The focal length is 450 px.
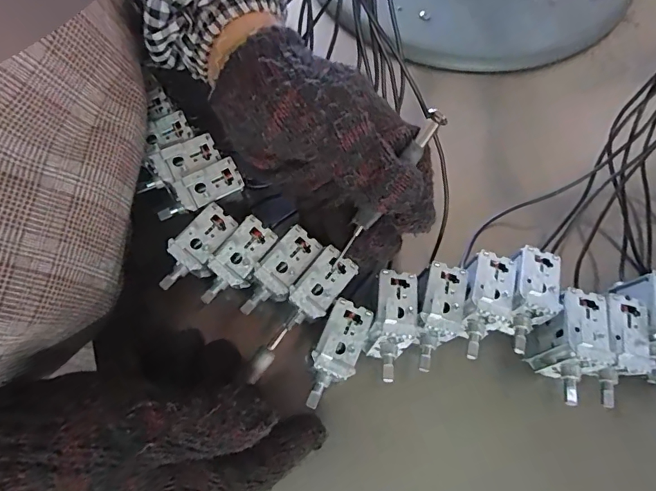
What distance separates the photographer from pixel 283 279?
0.812ft

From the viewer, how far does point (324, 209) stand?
0.267 metres

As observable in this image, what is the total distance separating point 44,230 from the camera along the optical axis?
20.4cm

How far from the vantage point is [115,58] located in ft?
0.743

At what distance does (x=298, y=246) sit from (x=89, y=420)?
0.423 feet

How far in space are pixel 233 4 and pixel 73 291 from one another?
0.171m

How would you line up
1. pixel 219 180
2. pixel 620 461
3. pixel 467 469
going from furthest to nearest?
pixel 467 469, pixel 620 461, pixel 219 180

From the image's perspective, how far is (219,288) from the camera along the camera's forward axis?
26.3 centimetres

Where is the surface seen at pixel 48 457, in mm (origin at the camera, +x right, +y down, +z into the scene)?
(-117, 89, 187)

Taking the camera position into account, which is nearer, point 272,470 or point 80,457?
point 80,457

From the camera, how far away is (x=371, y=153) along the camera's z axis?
227 mm

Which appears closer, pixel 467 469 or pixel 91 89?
pixel 91 89

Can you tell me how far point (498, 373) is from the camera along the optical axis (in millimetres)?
534

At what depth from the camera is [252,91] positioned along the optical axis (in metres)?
0.229

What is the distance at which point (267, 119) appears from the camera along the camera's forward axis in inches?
8.96

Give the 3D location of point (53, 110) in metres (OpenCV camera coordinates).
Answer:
(-0.128, -0.063, 0.209)

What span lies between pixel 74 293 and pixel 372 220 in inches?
6.04

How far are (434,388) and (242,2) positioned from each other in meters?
0.467

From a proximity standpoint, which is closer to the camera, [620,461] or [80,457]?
[80,457]

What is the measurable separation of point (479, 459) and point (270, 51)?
1.635 feet

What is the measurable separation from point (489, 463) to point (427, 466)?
0.071 m

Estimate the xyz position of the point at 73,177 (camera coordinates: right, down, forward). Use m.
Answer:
(-0.123, -0.033, 0.217)

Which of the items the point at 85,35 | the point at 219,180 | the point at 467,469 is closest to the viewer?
the point at 85,35
